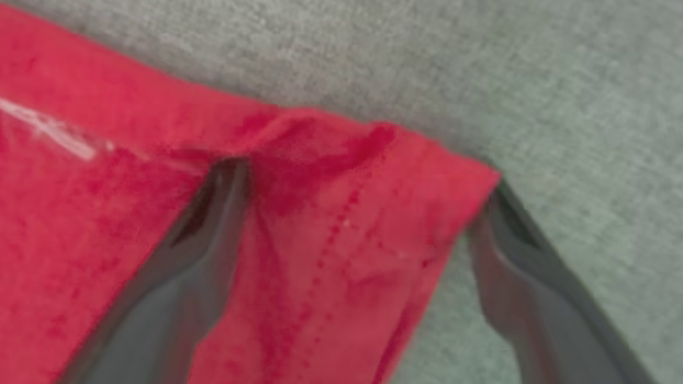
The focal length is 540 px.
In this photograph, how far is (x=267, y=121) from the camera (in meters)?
0.089

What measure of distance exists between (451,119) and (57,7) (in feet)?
0.222

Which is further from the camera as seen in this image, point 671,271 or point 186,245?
point 671,271

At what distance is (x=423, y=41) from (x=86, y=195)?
0.208 ft

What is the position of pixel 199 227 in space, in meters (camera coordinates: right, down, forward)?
(-0.023, 0.006, 0.087)

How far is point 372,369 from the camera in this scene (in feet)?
0.338

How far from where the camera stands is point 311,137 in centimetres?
9.1

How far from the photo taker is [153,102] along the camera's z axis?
0.086 meters

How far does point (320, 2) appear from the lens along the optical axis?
0.085 metres

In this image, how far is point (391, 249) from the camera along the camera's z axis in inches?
3.72

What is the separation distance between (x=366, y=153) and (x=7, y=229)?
0.209 feet

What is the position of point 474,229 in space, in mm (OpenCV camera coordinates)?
(23, 6, 94)

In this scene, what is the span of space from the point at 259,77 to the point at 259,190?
2.0 cm

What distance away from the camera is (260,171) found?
3.72 inches

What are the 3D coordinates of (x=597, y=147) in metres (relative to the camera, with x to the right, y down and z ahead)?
(0.046, -0.008, 0.096)

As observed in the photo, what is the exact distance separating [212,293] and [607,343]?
0.185 feet

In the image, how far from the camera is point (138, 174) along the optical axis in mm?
92

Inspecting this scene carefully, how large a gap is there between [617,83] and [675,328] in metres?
0.052

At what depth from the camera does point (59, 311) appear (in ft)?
0.323
